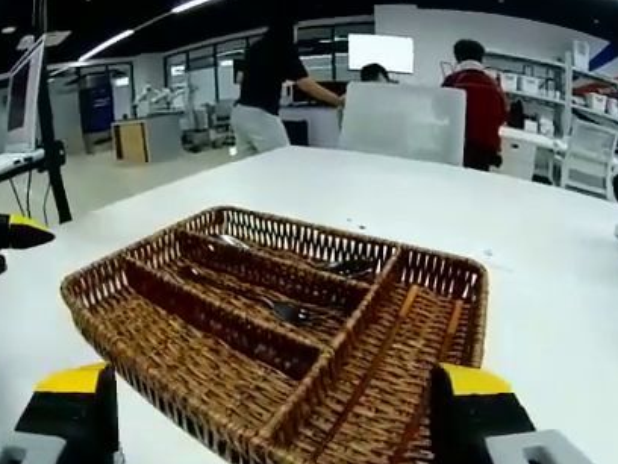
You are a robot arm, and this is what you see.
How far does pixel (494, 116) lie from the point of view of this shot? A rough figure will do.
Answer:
66 inches
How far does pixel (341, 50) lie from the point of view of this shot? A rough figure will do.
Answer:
184 inches
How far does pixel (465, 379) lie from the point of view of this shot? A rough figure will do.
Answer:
3 inches
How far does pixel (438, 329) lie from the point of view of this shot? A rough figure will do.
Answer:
11 inches
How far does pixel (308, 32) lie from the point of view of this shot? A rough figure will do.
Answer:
187 inches
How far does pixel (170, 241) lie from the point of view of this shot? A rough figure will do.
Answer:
15 inches
